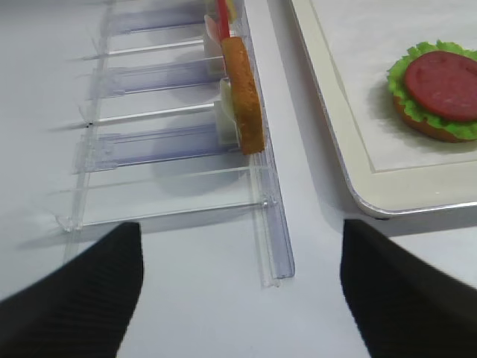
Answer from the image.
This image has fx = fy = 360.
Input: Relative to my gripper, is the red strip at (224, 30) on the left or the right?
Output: From what I can see, left.
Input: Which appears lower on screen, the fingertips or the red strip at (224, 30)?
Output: The fingertips are lower in the photo.
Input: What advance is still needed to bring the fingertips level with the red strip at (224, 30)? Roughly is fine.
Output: Roughly 31 cm ahead of the tips.
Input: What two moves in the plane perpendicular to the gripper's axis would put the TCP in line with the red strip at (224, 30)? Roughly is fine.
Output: Move 1 cm to the left and 6 cm up.
